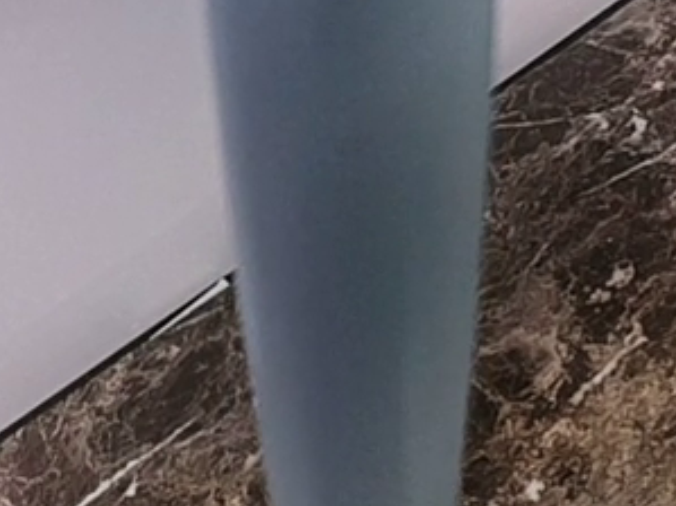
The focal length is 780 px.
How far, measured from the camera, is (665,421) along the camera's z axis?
0.897 feet

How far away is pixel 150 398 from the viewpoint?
1.324 feet

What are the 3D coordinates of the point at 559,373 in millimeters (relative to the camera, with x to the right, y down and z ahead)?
(91, 51, 312)

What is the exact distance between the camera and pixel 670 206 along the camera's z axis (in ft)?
1.14

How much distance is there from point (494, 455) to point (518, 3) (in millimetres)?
320

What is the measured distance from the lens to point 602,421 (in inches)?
11.29

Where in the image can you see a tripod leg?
(349, 193)

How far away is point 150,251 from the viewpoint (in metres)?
0.46

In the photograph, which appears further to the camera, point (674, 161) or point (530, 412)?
point (674, 161)

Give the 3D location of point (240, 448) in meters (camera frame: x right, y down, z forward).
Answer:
(-0.045, 0.092, 0.355)

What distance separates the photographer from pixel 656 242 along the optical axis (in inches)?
13.23

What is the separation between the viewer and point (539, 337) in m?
0.33

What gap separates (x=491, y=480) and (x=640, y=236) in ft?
0.45

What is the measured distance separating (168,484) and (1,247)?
0.17 meters

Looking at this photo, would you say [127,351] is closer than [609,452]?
No

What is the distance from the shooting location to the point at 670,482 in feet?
0.84

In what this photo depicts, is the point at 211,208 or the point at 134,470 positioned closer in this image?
the point at 134,470

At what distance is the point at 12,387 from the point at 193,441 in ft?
0.52
